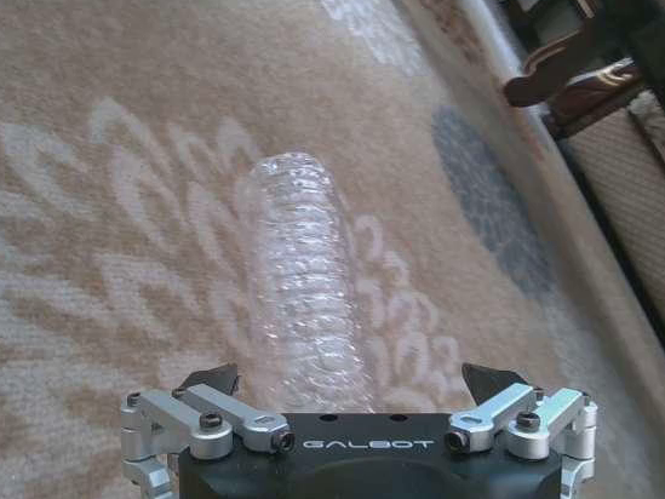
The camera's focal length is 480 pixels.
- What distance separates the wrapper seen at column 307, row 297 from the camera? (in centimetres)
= 24
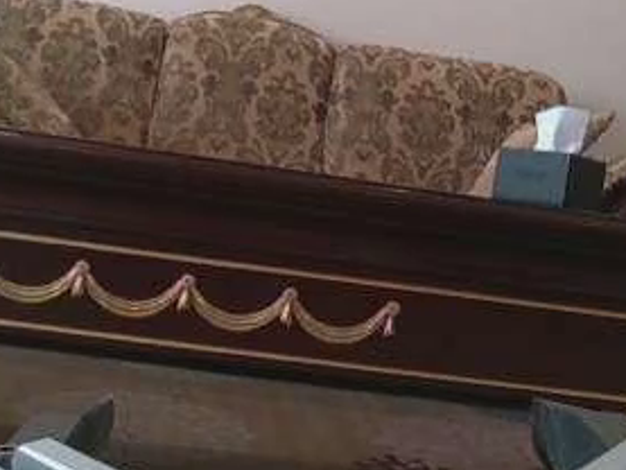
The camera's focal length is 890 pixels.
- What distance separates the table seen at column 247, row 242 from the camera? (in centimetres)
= 93
